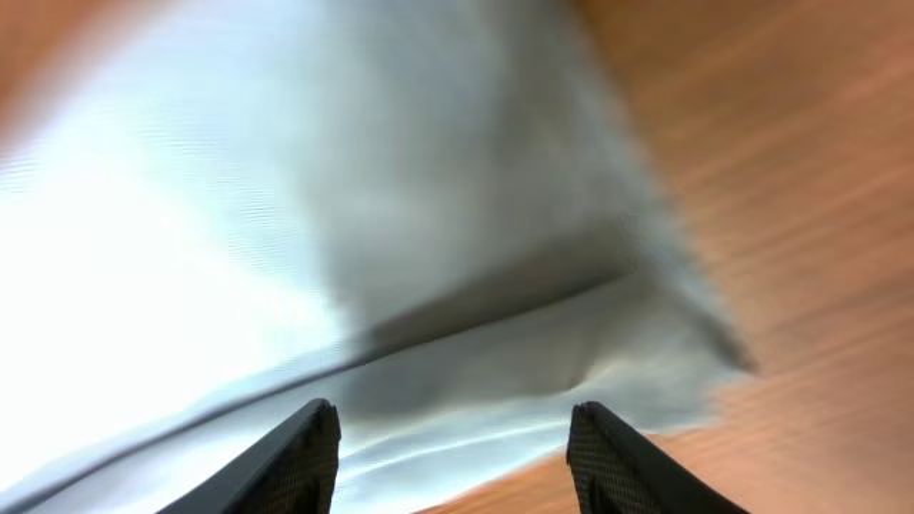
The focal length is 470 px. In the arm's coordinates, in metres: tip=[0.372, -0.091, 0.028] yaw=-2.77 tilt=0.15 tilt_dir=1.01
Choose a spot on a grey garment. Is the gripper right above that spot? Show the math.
Grey garment: pixel (329, 184)
Spot straight below the gripper: (467, 334)
Offset right in the picture ≈ -0.033 m
Offset up in the picture ≈ 0.040 m
Picture right, in the arm's axes = (cos(yaw), sin(yaw)) = (cos(-2.77), sin(-2.77)) = (-0.932, -0.363)
Picture up, in the arm's axes = (-sin(yaw), cos(yaw)) = (0.363, -0.932)
Move = offset right × picture right + offset up × picture up = -0.033 × (-0.932, -0.363) + 0.040 × (0.363, -0.932) = (0.045, -0.025) m
New position = tip + move = (0.372, -0.091) + (0.045, -0.025) = (0.417, -0.116) m
Length of the move = √(0.045² + (-0.025)²) = 0.051 m
Lined up (within 0.02 m)? 0.051 ≥ 0.02, so no
